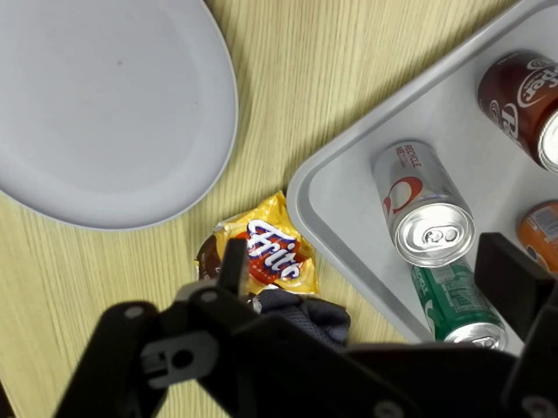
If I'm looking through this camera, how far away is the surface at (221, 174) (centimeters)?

38.1

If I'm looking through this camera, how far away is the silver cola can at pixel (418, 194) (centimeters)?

29.0

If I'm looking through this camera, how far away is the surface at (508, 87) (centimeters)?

29.8

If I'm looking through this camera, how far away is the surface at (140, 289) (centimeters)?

48.0

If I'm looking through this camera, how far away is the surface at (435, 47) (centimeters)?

33.0

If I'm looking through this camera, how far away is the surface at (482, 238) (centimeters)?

15.7

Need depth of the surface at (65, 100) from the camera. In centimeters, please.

36.9

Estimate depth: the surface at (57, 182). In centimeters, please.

40.9

